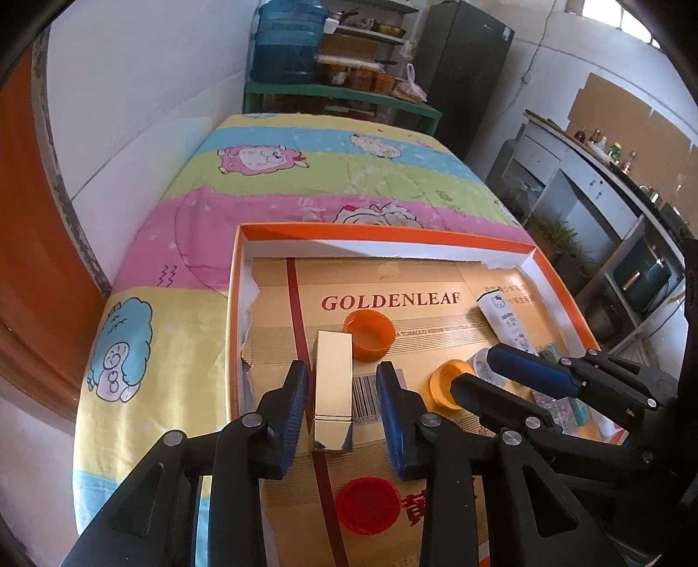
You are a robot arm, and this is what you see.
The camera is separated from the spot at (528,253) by 24.8 centimetres.
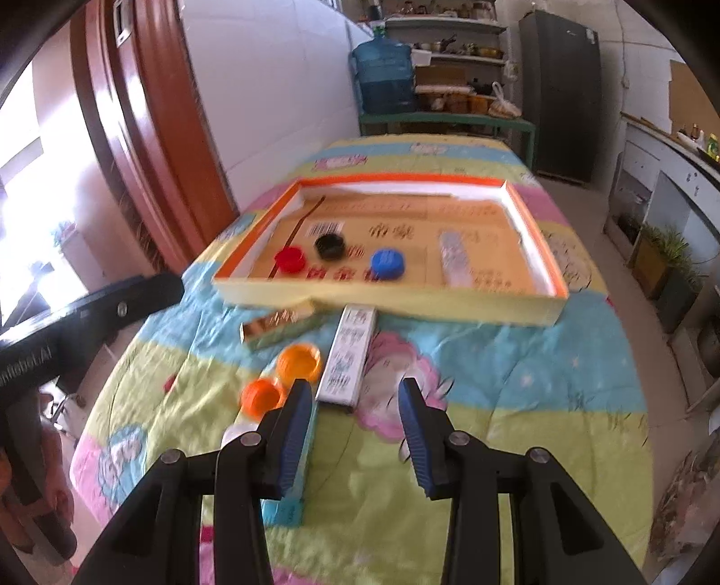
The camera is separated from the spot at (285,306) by 22.9 centimetres.
